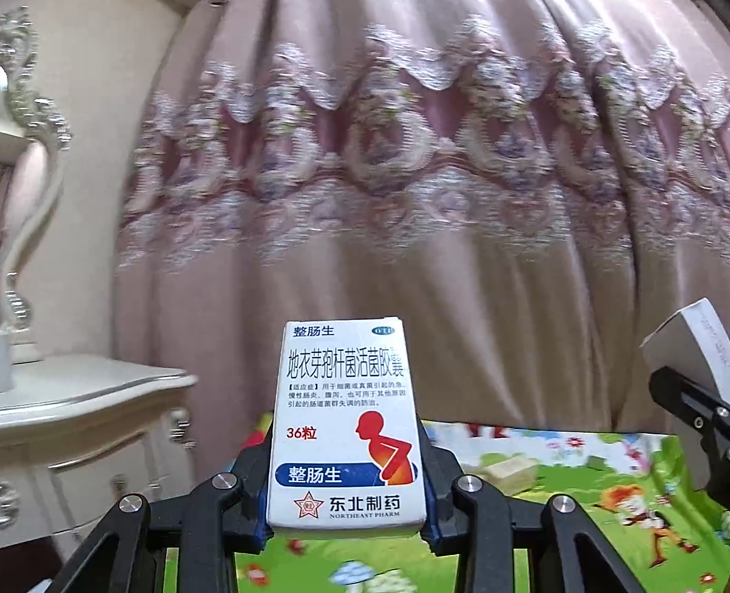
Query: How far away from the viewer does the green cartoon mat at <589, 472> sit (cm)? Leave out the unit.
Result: 48.8
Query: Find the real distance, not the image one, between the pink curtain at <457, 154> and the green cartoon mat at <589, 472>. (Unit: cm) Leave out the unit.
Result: 74.1
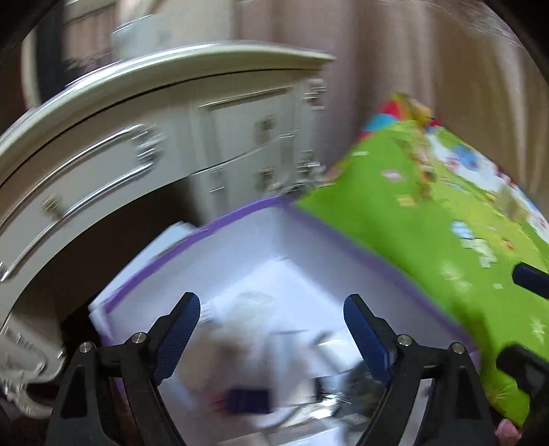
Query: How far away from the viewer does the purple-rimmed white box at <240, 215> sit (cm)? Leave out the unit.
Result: 24.0
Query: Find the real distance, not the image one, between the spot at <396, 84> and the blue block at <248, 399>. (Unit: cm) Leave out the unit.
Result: 76.0
